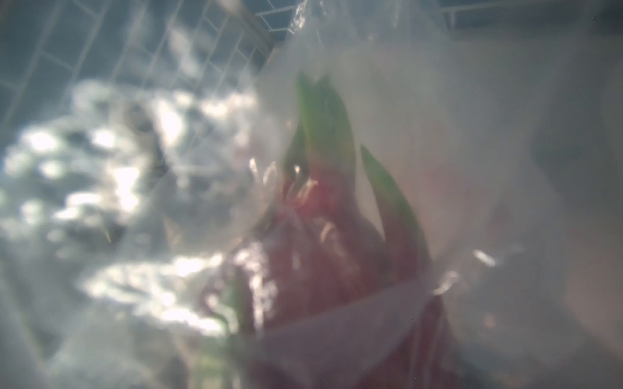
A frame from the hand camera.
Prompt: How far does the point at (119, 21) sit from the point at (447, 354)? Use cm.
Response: 60.7 centimeters

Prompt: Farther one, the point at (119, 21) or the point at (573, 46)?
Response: the point at (119, 21)

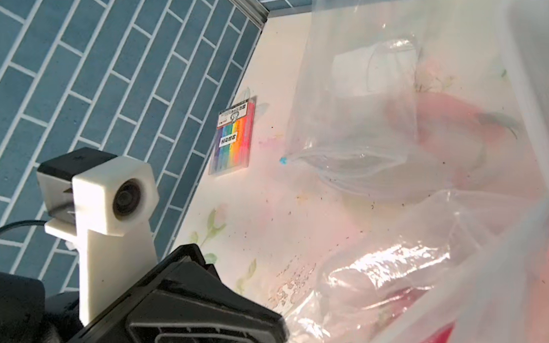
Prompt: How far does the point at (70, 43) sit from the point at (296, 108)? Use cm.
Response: 38.8 centimeters

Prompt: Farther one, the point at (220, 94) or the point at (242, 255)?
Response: the point at (220, 94)

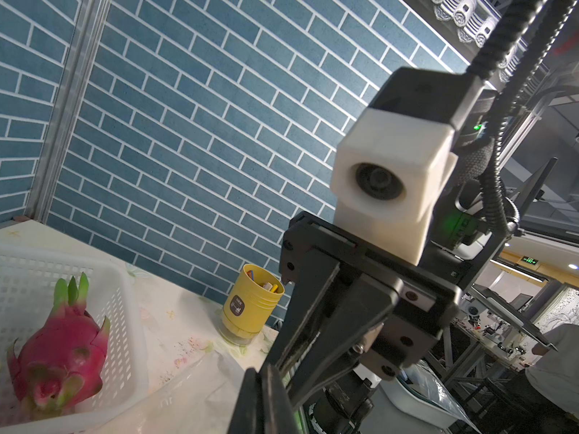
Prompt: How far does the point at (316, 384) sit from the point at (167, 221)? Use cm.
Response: 60.9 centimeters

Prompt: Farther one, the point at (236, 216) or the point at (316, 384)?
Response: the point at (236, 216)

